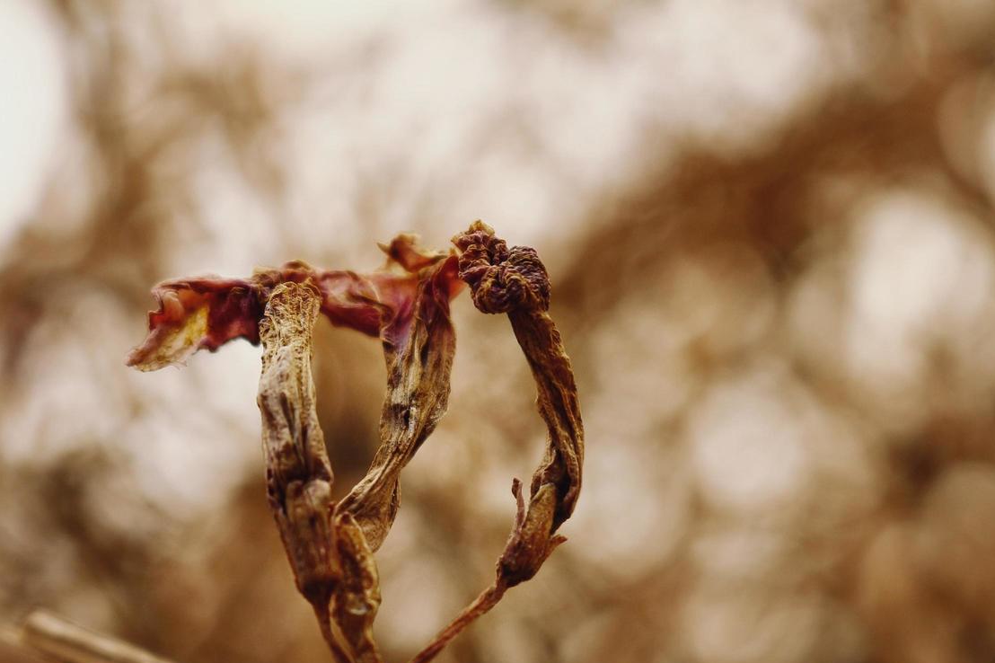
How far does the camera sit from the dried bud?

Approximately 0.148 meters.

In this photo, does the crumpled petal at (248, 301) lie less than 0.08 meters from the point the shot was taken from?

No.

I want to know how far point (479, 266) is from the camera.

Approximately 0.149 meters.

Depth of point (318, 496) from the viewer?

Approximately 0.138 meters.

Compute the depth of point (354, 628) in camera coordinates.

Approximately 0.140 meters.

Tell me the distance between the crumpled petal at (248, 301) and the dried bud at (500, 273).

Approximately 0.026 meters.

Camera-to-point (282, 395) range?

Approximately 0.141 meters.

